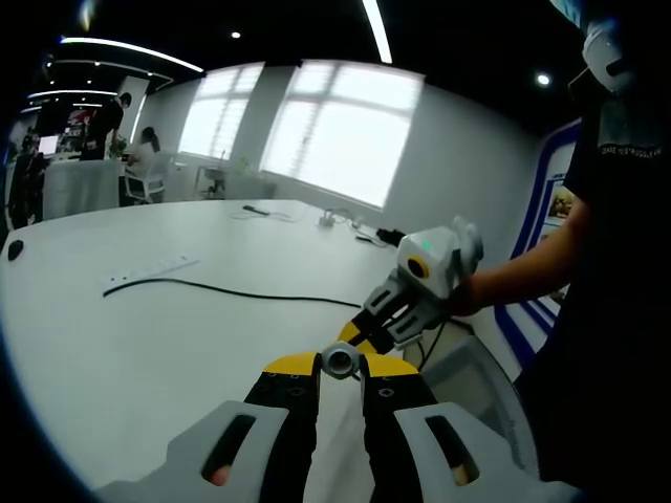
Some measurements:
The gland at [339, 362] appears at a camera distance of 0.12 meters.
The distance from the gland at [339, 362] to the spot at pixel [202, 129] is 4.54 meters.
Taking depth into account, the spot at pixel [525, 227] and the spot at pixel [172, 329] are 2.46 meters apart.
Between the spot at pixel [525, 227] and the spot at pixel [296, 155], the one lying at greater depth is the spot at pixel [296, 155].
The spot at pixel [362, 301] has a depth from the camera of 0.64 meters.
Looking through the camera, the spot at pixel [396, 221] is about 2.26 meters away.
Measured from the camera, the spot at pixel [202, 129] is 3.05 meters away.
